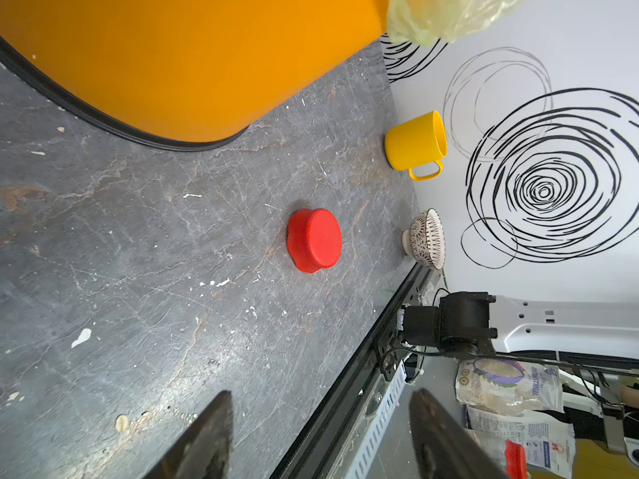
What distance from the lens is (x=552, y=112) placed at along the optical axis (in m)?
0.526

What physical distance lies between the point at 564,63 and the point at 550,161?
0.161 meters

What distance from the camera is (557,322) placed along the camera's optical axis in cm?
34.7

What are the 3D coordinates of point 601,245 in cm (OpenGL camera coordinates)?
(57.1, -1.2, -55.4)

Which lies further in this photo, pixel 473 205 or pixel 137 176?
pixel 473 205

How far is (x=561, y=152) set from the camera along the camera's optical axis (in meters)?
0.539

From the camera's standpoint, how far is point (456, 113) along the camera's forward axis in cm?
61.0

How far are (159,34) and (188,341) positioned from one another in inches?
7.33

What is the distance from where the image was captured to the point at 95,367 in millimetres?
173

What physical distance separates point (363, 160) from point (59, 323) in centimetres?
42.2

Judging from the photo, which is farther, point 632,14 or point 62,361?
point 632,14

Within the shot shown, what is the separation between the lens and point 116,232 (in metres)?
0.190

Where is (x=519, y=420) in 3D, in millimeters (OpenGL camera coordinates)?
(484, -410, -666)

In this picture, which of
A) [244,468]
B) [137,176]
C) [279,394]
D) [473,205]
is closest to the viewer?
[137,176]

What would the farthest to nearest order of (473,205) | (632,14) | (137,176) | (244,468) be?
(473,205) > (632,14) > (244,468) > (137,176)

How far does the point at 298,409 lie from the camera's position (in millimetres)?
295

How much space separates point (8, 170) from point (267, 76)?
5.91 inches

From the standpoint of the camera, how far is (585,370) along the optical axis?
60.3 centimetres

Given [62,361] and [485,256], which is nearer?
[62,361]

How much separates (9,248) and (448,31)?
0.246 meters

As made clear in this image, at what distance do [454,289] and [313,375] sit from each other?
57.7 centimetres

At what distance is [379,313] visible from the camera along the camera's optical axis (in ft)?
1.483

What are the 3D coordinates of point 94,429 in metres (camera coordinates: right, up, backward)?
(-0.135, -0.107, -0.169)
